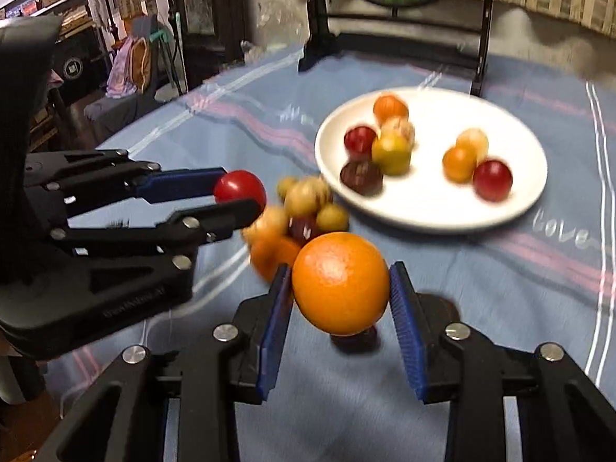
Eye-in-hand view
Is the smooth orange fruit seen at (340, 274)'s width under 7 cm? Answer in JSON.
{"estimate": true}
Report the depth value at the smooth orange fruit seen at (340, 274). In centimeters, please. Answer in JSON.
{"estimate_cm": 10.3}
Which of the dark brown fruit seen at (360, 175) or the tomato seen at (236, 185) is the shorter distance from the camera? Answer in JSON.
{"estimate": "tomato"}
